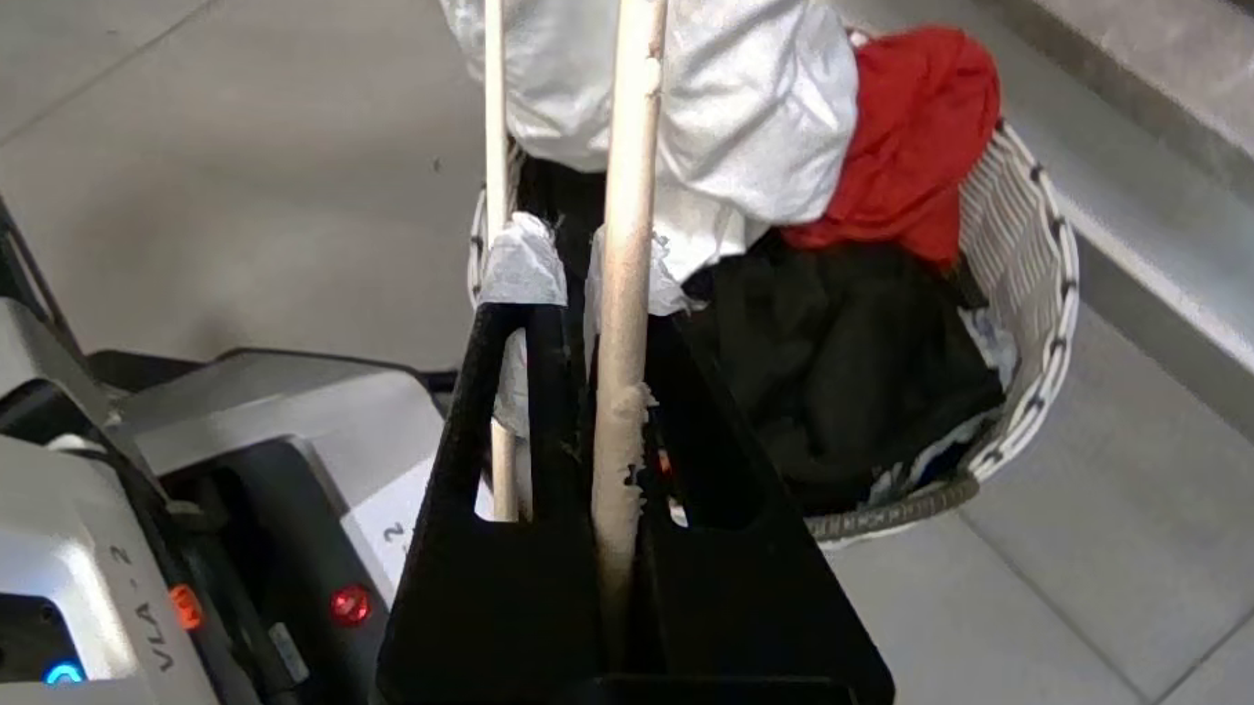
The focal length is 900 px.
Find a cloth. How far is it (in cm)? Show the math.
Location: (926, 95)
Endpoints: (870, 242), (936, 27)
Span in the image = √((936 − 870)² + (242 − 27)²) = 225 px
Real span ≈ 14.1 cm
Depth = focal length × real span / span in the image = 900 × 14.1 / 225 = 56.4 cm
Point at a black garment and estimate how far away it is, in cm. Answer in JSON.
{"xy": [858, 374], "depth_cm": 48.9}
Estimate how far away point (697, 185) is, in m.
0.46
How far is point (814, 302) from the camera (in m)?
0.53
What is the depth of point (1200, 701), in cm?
63.8
